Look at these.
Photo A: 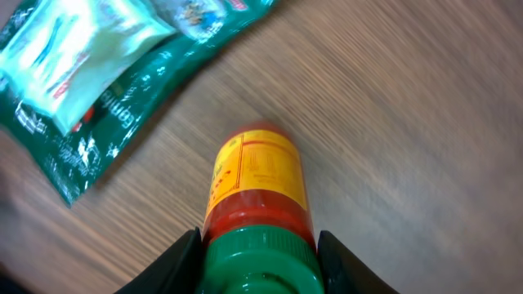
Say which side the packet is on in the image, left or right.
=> Left
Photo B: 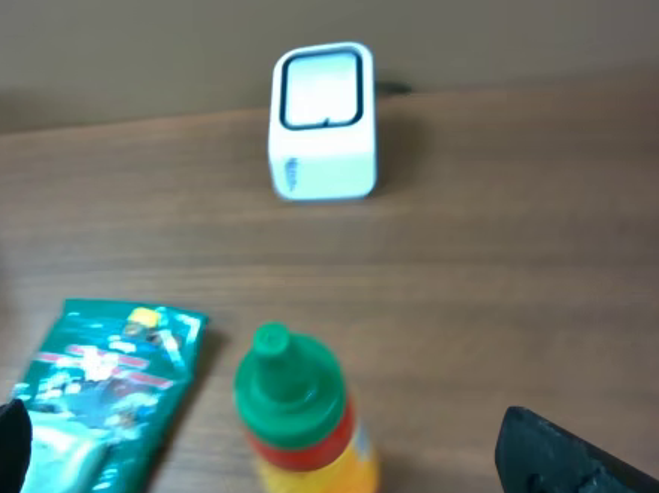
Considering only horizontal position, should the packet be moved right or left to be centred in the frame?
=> Right
